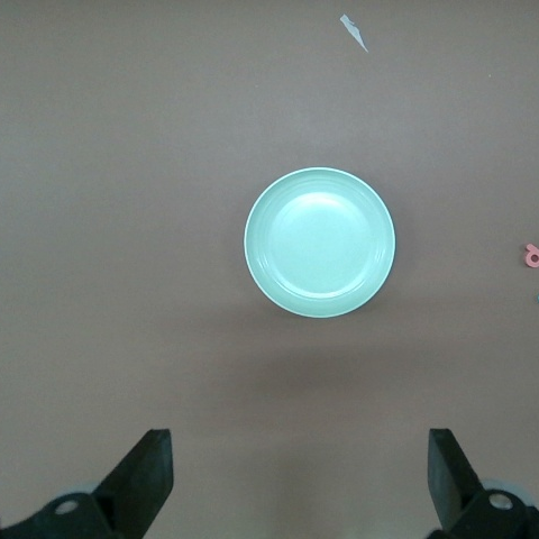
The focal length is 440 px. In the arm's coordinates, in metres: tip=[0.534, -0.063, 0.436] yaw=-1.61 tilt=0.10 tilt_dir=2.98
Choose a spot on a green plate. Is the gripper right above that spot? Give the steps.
Green plate: at (321, 241)
Where the gripper would land: (325, 260)
Offset right in the picture ≈ -0.004 m
Offset up in the picture ≈ 0.026 m
Picture right, in the arm's axes = (cos(yaw), sin(yaw)) = (cos(-1.61), sin(-1.61)) = (-0.039, -0.999)
Picture up, in the arm's axes = (-sin(yaw), cos(yaw)) = (0.999, -0.039)
Move = offset right · picture right + offset up · picture up = -0.004 · (-0.039, -0.999) + 0.026 · (0.999, -0.039) = (0.026, 0.003) m
New position = tip + move = (0.534, -0.063) + (0.026, 0.003) = (0.560, -0.060) m
Distance to move = √(0.026² + 0.003²) = 0.026 m
Lined up (within 0.02 m)? 0.026 ≥ 0.02, so no
